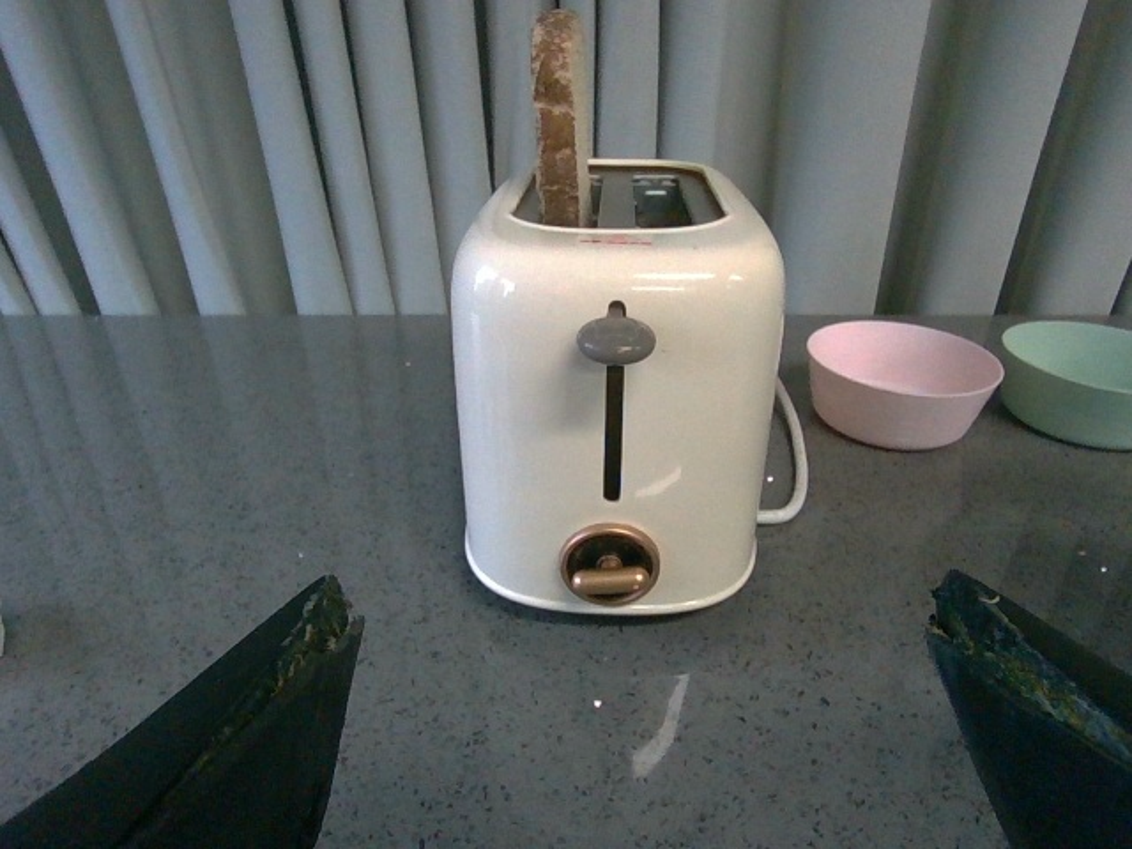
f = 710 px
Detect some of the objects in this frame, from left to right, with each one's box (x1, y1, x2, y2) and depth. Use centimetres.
- white toaster: [451, 159, 784, 616], 23.7 cm
- bread slice: [531, 9, 593, 226], 27.3 cm
- pink bowl: [807, 320, 1003, 451], 49.2 cm
- green bowl: [1001, 322, 1132, 449], 41.5 cm

